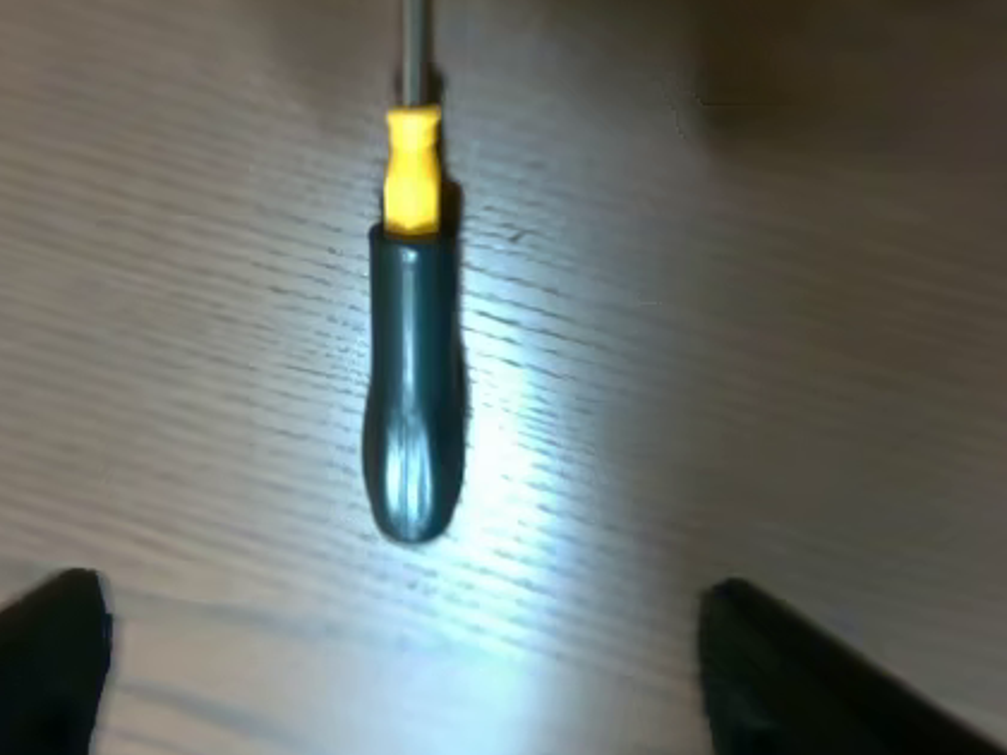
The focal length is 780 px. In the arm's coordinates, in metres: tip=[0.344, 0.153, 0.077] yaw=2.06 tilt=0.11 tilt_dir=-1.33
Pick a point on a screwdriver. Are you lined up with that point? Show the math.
Screwdriver: at (415, 401)
Spot straight below the gripper: (443, 354)
Gap right in the image ≈ -0.006 m
Gap up in the image ≈ -0.011 m
Image right, in the arm's axes = (cos(yaw), sin(yaw)) = (cos(2.06), sin(2.06)) = (-0.470, 0.883)
Image up, in the arm's axes = (-sin(yaw), cos(yaw)) = (-0.883, -0.470)
Move = gap right · image right + gap up · image up = -0.006 · (-0.470, 0.883) + (-0.011) · (-0.883, -0.470) = (0.013, 0.000) m
Target = tip + move = (0.344, 0.153) + (0.013, 0.000) = (0.357, 0.153) m
Distance to move = √(0.013² + 0.000²) = 0.013 m
Lined up (within 0.02 m)? 0.013 < 0.02, so yes
